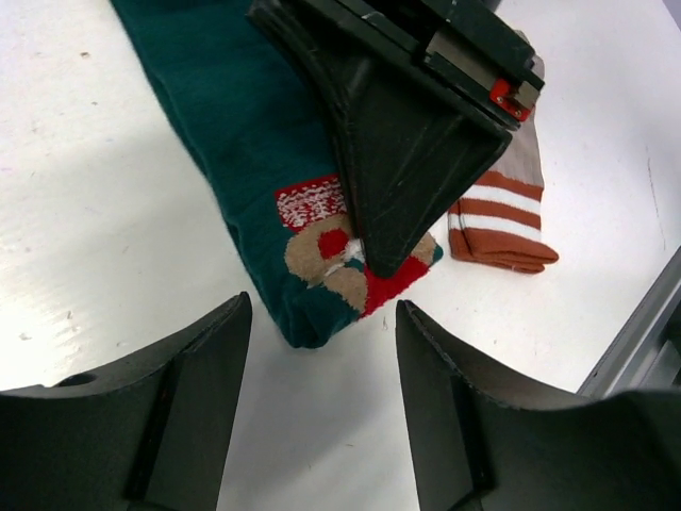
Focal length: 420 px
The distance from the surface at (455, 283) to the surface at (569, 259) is 0.106m.
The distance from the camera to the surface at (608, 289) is 0.296m.
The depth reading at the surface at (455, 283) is 0.235m.
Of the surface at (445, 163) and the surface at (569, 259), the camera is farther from the surface at (569, 259).
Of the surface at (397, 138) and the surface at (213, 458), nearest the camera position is the surface at (213, 458).
